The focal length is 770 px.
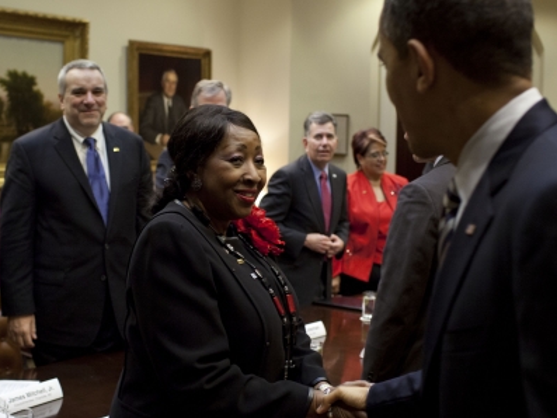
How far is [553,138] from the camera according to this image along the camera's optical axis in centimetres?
113

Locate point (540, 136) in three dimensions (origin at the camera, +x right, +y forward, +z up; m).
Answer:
(0.38, 1.14, 0.11)

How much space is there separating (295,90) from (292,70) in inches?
8.7

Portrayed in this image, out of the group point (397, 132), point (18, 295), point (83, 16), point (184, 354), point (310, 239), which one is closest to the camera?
point (184, 354)

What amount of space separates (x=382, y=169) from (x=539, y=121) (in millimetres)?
4700

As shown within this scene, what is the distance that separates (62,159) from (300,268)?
2134 mm

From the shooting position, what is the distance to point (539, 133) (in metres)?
1.15

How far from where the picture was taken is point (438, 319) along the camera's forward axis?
1.20m

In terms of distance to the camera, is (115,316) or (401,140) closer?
(115,316)

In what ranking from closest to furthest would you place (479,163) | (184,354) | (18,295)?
1. (479,163)
2. (184,354)
3. (18,295)

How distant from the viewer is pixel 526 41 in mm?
1178

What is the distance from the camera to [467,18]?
1.14 metres

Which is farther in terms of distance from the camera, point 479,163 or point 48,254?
point 48,254

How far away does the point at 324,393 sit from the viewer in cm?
199

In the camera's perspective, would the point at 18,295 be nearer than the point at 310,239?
Yes

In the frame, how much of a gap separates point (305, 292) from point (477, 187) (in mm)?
3961

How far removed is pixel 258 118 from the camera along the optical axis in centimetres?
888

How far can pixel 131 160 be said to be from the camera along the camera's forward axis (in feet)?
12.0

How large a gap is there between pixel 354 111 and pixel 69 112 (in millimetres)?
6193

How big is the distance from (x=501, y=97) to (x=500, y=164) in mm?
107

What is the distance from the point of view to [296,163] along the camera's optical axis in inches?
209

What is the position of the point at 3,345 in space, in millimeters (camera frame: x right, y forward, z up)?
(-1338, 3660, -666)

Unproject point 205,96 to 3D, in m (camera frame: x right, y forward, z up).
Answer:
(-0.47, 4.96, 0.73)
